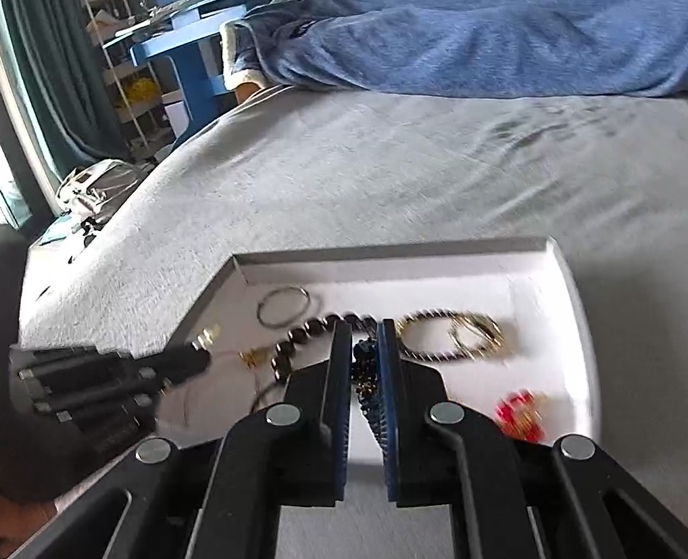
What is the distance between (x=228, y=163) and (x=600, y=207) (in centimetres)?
58.0

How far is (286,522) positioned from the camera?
215 mm

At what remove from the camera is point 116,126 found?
71.73 inches

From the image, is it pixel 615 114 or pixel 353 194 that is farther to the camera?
pixel 615 114

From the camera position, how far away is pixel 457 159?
516 millimetres

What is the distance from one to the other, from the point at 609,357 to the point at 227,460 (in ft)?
0.894

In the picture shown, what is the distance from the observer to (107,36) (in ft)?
5.272

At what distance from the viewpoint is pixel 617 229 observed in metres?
0.346

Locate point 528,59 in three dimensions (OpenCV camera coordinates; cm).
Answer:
(38.0, -44.5, 70.6)

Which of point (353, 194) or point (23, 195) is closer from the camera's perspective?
point (353, 194)

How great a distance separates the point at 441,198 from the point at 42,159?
1.999 meters

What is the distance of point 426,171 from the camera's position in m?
0.508

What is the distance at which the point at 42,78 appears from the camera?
1.351 meters

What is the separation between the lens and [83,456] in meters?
0.131

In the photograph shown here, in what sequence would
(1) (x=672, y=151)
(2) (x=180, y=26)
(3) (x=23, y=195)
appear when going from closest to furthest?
(1) (x=672, y=151) < (2) (x=180, y=26) < (3) (x=23, y=195)

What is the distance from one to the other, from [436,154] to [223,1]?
1.146 metres

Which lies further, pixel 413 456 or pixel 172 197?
pixel 172 197

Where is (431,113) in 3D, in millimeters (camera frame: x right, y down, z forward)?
(160, -302, 706)

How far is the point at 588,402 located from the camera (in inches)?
7.67

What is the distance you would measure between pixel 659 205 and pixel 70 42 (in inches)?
89.45

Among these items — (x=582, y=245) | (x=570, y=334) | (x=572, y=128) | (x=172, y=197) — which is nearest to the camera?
(x=570, y=334)

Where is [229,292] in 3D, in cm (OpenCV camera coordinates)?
(-10.8, 1.3, 38.3)

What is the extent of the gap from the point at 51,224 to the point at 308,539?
2070 mm
